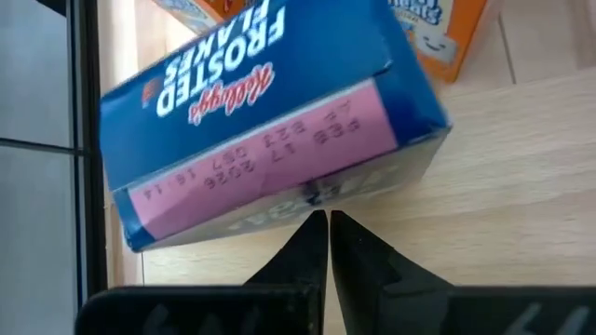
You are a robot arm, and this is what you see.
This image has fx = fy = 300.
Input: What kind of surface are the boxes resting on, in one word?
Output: Wood
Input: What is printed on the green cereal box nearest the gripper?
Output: The cereal box nearest the gripper is blue, not green, and it says Kellogg's Frosted Flakes.
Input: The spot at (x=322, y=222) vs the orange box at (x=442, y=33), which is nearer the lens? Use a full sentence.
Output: Between the spot at (x=322, y=222) and the orange box at (x=442, y=33), the one closer to the camera is the spot at (x=322, y=222).
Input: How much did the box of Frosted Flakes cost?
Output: Can't tell from the photo
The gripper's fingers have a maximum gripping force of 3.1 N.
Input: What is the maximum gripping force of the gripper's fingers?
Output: 3.1 N
